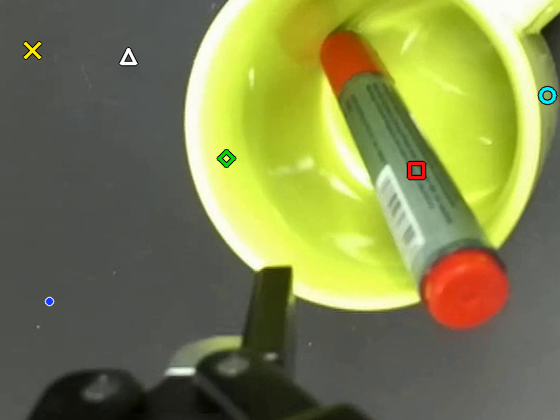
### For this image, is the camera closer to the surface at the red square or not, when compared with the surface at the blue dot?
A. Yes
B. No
A.

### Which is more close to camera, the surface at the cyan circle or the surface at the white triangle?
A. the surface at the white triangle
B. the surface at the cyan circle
B.

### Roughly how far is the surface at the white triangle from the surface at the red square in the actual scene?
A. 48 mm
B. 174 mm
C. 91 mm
B.

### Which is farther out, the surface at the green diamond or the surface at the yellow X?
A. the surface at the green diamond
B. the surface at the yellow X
B.

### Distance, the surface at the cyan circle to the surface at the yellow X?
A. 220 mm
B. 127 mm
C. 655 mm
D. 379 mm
A.

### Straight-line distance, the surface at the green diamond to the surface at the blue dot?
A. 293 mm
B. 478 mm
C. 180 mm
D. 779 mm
C.

